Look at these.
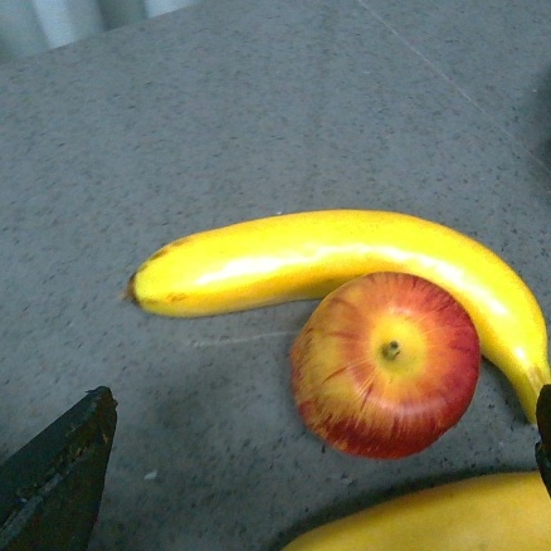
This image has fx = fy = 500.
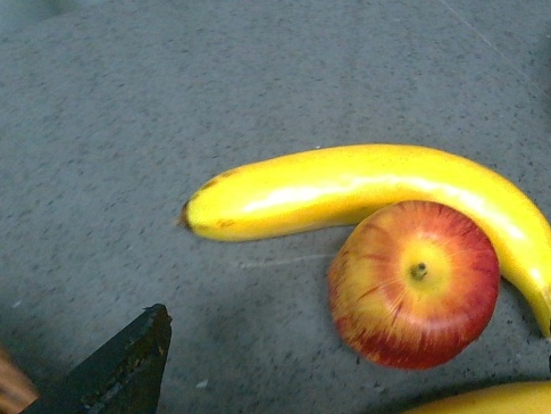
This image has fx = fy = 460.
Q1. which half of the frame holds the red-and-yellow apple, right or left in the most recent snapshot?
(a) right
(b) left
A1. a

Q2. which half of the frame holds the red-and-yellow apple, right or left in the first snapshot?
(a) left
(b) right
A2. b

